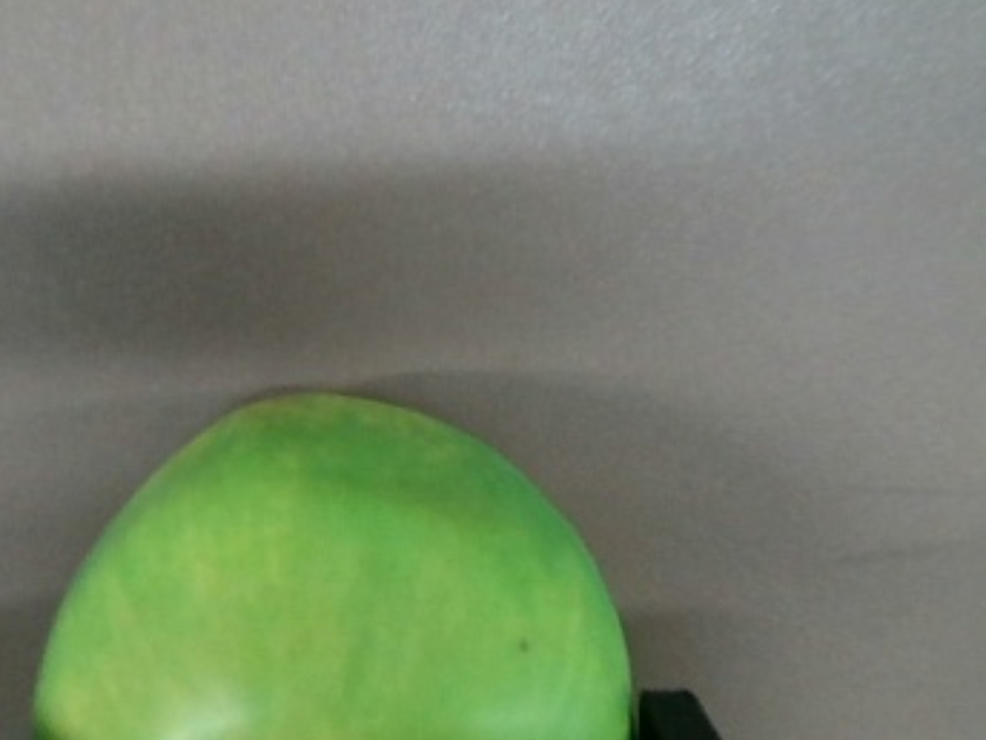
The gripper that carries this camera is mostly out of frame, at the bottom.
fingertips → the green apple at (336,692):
4.8 cm
